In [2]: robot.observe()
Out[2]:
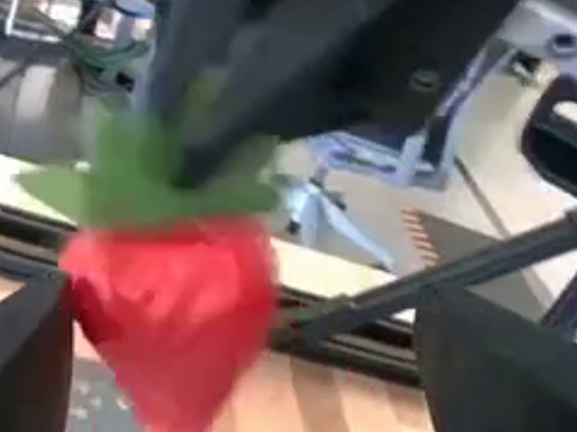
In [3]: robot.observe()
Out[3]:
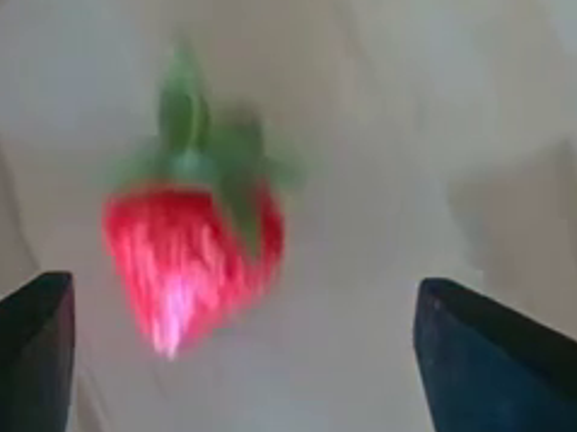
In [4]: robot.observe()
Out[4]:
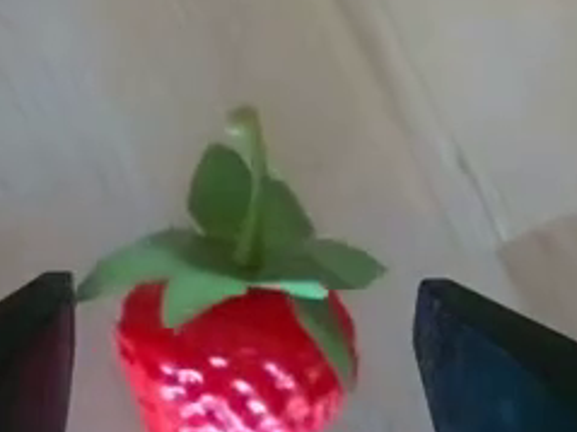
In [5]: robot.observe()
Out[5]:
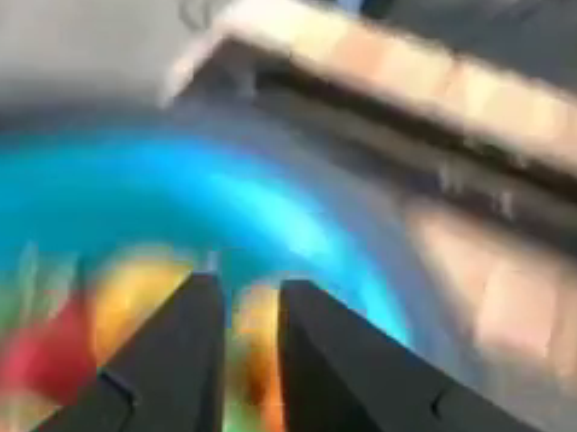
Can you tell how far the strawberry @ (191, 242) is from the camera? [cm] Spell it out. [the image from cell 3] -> Thirteen centimetres.
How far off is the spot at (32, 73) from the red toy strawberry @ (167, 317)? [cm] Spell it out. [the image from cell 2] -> Two hundred seventy centimetres.
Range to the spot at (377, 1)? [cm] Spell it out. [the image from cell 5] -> One hundred ninety-four centimetres.
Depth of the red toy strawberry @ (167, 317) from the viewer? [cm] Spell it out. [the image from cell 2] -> Ten centimetres.
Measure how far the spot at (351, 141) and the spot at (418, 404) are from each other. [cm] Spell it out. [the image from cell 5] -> Fifty-one centimetres.
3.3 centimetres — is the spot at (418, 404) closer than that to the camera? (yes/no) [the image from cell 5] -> No.
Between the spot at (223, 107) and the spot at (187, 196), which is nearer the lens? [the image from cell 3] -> The spot at (187, 196).
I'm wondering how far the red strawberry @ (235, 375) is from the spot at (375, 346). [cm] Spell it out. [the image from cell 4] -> Four centimetres.
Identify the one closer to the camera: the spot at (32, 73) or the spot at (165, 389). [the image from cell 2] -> The spot at (165, 389).
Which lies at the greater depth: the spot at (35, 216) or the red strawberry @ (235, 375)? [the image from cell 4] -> The spot at (35, 216).
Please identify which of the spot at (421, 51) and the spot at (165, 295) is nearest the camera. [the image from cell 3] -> The spot at (165, 295).
